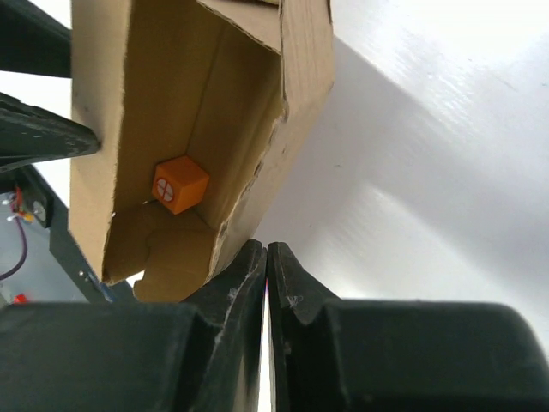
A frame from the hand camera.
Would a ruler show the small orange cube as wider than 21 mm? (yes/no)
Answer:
Yes.
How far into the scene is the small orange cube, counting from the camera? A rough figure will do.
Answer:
About 223 mm.
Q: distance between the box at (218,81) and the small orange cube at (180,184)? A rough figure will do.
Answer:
About 69 mm.
